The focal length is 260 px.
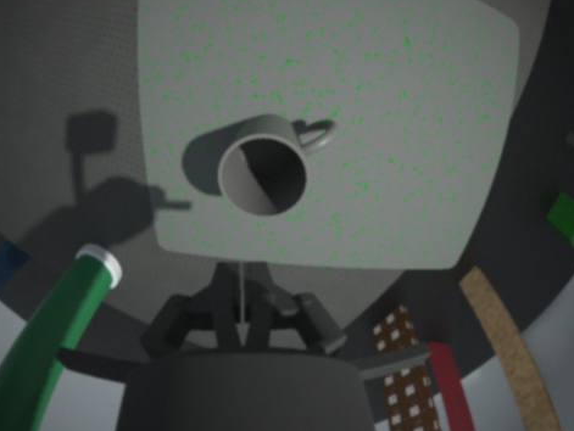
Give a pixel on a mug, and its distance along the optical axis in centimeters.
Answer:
[271, 164], 28.7 centimeters

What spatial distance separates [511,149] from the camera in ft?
4.001

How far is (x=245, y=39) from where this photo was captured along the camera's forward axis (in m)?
0.219

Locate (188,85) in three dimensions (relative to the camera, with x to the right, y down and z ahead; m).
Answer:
(-0.102, -0.139, 0.241)

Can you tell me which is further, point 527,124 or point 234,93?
point 527,124

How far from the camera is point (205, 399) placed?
37 mm

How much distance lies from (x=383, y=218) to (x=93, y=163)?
1.311 feet

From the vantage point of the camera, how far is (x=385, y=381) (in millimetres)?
1569

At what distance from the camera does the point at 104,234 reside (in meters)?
0.342

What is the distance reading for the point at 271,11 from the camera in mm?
205

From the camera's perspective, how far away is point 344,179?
0.993 ft

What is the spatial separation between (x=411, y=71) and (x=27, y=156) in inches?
22.21

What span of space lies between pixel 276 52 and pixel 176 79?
4.37 inches

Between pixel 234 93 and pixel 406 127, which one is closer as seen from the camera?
pixel 234 93

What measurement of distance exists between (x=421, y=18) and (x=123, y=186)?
42.4 centimetres

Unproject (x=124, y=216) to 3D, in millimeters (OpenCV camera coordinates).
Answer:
(-232, 3, 325)

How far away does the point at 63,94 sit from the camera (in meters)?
0.226

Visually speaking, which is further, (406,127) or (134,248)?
(134,248)
